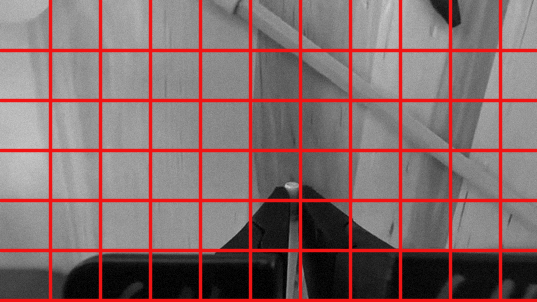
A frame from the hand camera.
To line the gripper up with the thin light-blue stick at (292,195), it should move 2 millimeters to the left and 7 millimeters up.
